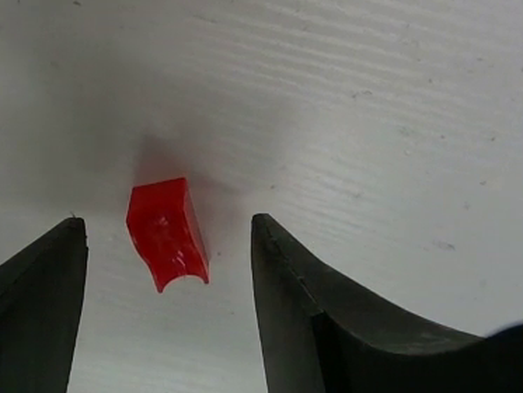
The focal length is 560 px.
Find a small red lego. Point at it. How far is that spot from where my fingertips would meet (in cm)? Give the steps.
Where the fingertips would meet: at (168, 227), depth ≈ 14.9 cm
Small red lego: at (167, 232), depth ≈ 15.2 cm
Forward = object depth - fingertip depth = 15.2 - 14.9 = 0.3 cm
Right of the fingertips ≈ 0.0 cm
Down from the fingertips ≈ 0.2 cm
Distance = √(forward² + right² + down²) = √(0.3² + 0.0² + 0.2²) = 0.4 cm
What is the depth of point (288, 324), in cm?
9.1
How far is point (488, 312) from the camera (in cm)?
18.0
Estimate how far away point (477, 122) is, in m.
0.152
